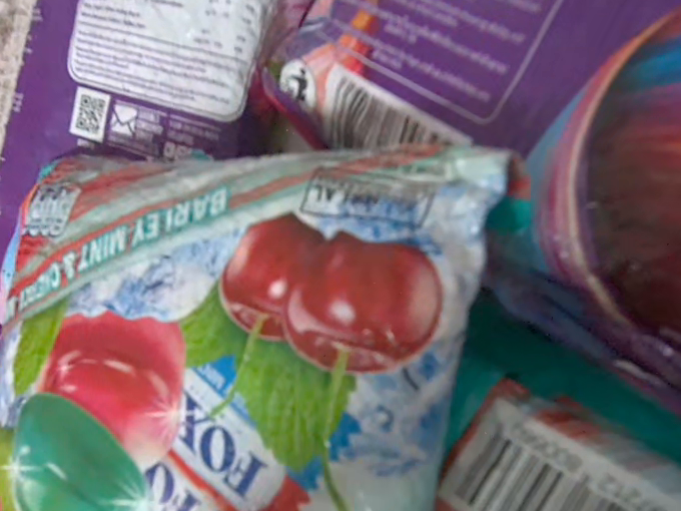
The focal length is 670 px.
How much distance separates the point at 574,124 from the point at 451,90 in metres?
0.022

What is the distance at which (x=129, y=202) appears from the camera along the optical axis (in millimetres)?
126

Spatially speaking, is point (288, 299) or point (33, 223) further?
point (33, 223)

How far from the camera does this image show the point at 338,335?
0.314 ft

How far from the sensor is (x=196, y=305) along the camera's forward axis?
4.17 inches

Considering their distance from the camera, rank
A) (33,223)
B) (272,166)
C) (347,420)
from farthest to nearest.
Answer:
(33,223)
(272,166)
(347,420)

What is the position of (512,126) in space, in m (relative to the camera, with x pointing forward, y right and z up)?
(0.111, 0.025, 0.018)

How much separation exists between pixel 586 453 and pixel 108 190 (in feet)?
0.316

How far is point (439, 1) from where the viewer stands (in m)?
0.123

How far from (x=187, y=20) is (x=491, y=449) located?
0.388 feet

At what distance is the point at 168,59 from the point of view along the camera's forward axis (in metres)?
0.168

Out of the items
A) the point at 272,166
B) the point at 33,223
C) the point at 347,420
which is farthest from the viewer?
the point at 33,223

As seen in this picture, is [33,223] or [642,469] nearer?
[642,469]

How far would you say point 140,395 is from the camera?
0.106 meters

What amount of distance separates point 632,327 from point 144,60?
0.416ft

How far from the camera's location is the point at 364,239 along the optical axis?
3.91 inches

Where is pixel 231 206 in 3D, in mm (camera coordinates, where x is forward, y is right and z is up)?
(112, -19, 7)

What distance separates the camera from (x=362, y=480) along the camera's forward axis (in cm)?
9.3

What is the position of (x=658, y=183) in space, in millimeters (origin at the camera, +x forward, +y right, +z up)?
(98, 41, 8)

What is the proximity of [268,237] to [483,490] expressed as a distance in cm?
4.9

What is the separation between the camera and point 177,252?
112 mm
